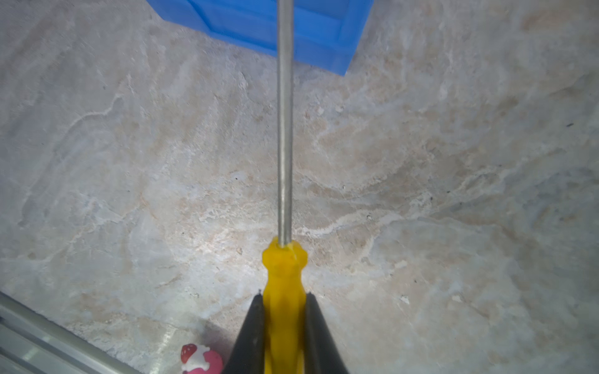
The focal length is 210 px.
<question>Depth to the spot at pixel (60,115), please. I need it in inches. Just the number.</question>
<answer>8.1</answer>
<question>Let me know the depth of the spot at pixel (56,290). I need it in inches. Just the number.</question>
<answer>8.4</answer>
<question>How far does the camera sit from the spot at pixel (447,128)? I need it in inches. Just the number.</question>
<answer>6.8</answer>
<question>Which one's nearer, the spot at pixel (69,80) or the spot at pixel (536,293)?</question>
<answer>spot at pixel (536,293)</answer>
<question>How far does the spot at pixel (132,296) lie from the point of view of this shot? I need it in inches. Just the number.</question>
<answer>8.1</answer>
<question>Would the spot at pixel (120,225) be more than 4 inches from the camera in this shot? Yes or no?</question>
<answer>Yes</answer>
